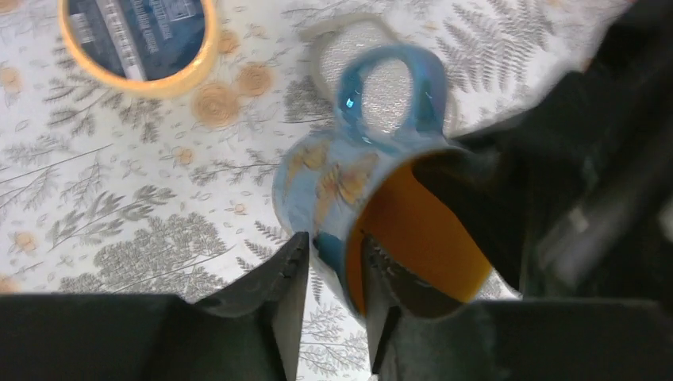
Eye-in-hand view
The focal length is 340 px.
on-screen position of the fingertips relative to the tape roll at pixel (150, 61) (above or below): below
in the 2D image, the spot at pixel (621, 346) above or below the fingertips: below
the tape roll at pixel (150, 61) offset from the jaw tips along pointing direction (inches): 6
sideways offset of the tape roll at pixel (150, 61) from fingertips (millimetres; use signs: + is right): -138
